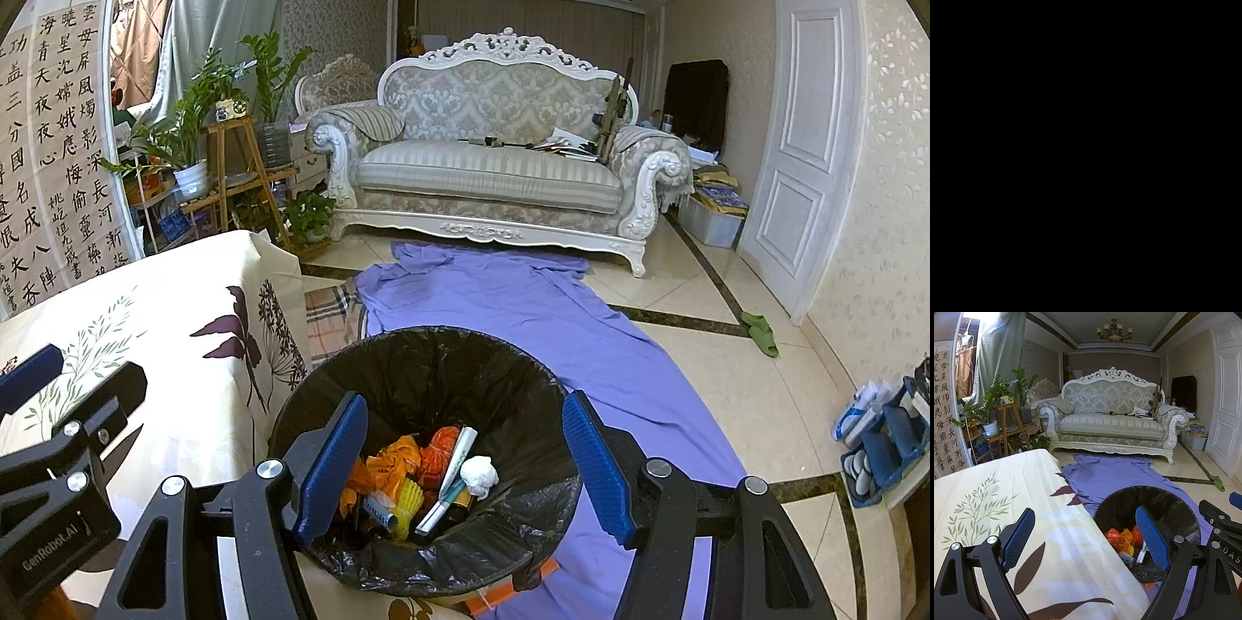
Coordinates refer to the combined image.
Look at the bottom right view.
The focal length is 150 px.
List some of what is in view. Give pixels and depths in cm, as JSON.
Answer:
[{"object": "bin", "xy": [1166, 508], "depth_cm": 37.0}, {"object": "cream floral cloth", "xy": [988, 502], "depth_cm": 25.1}]

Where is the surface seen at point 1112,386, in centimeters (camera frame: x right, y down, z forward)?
(38.0, -123.0, 197.5)

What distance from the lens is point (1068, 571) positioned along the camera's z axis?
0.146m

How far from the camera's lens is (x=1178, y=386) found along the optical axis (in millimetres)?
2813

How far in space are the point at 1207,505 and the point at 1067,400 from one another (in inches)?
89.70

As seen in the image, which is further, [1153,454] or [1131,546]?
[1153,454]

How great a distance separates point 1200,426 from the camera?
206.3cm

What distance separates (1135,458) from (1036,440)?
120.4 centimetres

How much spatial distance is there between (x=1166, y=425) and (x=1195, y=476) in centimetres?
70.6

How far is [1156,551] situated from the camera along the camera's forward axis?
0.070m

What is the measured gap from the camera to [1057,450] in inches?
76.88

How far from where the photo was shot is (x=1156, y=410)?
68.25 inches

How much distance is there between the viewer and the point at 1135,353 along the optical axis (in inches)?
151.47

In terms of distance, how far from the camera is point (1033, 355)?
2.615m

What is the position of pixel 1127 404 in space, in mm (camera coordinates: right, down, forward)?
(584, -923, 1973)

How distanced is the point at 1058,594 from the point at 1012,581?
0.063 metres

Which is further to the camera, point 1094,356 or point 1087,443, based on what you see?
point 1094,356

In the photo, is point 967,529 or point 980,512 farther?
point 980,512
